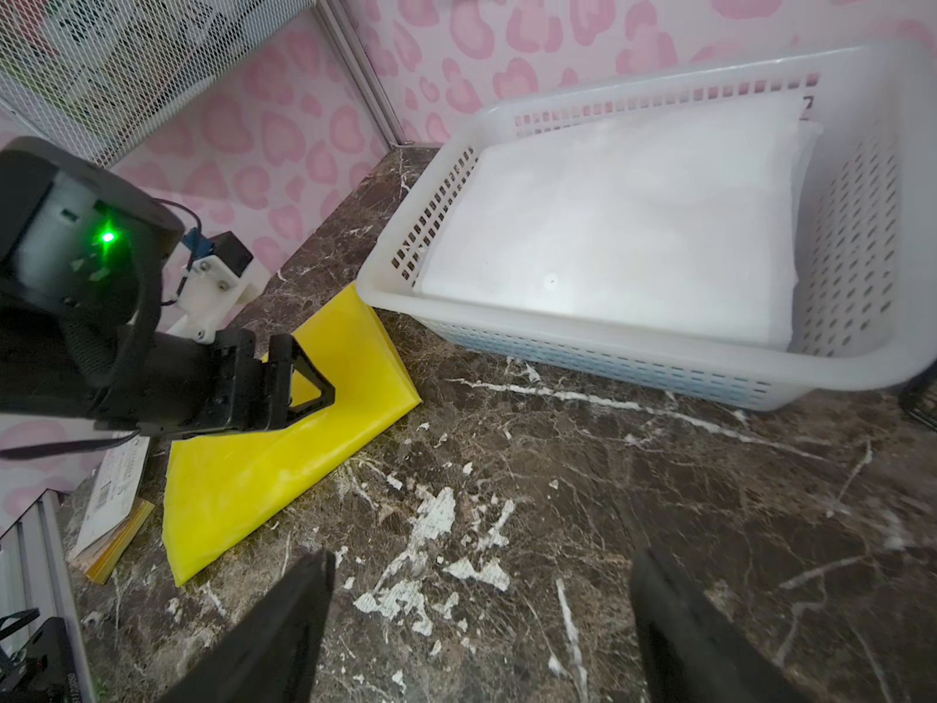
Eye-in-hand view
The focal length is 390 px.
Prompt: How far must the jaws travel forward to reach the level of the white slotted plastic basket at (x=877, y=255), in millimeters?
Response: 144 mm.

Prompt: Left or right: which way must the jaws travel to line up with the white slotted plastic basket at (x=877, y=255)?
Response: Right.

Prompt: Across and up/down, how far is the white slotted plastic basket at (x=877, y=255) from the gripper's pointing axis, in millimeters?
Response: Right 210 mm, up 39 mm.

